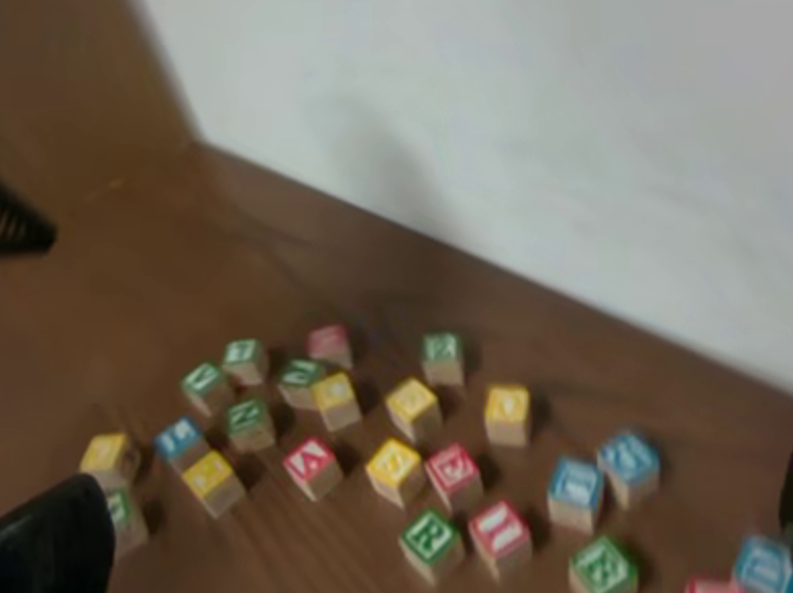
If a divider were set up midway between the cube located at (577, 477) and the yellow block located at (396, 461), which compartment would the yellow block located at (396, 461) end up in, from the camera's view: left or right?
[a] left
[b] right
[a]
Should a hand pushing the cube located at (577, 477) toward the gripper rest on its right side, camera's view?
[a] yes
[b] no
[a]
